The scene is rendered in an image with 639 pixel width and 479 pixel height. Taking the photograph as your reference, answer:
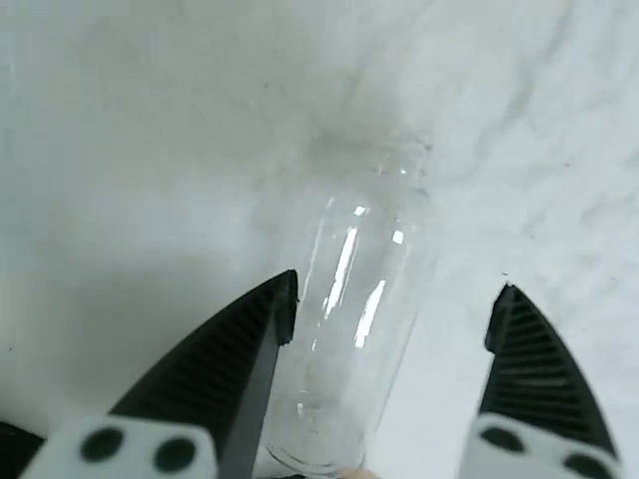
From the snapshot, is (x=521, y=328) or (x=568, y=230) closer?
(x=521, y=328)

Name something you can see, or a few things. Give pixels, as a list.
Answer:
- clear uncapped plastic bottle (350,329)

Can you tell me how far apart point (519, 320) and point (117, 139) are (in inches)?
5.69

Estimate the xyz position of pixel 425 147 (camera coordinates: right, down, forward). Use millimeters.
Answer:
(34, -33, 159)

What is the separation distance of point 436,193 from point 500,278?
4.2cm

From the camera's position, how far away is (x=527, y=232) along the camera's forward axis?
0.17 meters

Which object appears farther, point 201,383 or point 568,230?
point 568,230

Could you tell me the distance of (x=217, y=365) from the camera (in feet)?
0.32

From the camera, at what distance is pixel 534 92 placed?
0.15 metres

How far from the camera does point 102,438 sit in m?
0.07

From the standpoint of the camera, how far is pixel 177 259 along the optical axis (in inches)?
6.84

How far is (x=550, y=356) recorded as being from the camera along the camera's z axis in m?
0.10

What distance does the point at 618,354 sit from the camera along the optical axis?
179 millimetres

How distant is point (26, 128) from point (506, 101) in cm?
17.0

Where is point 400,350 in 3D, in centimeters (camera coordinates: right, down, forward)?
(2.9, 4.5, 18.1)

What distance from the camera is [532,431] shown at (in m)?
0.08

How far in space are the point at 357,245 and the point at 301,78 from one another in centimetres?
6.3

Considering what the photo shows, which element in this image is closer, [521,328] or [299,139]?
[521,328]
